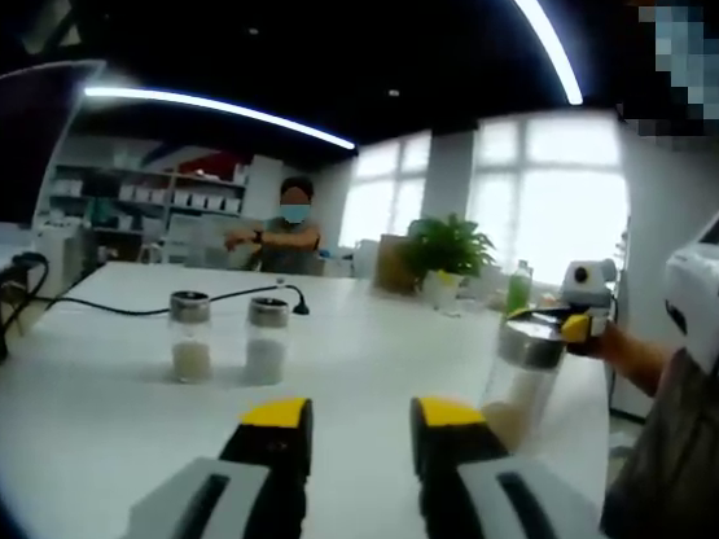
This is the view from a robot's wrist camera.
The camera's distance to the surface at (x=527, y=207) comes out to 2.24 m.
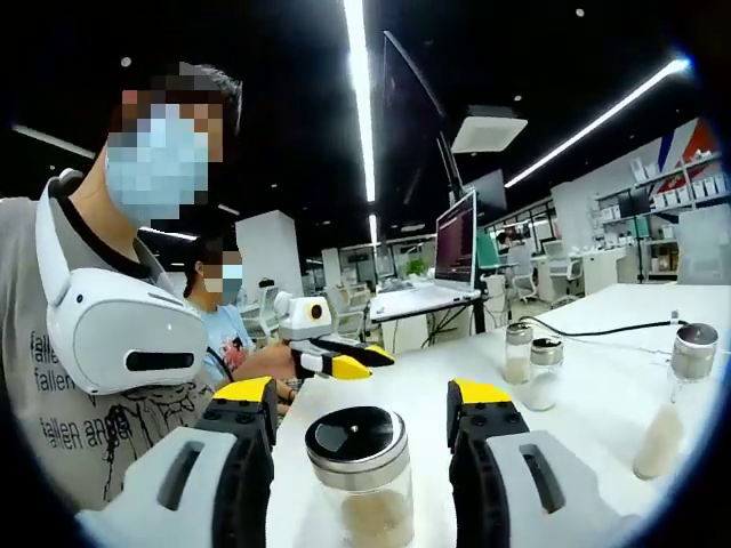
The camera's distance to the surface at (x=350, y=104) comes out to 2.18 m.
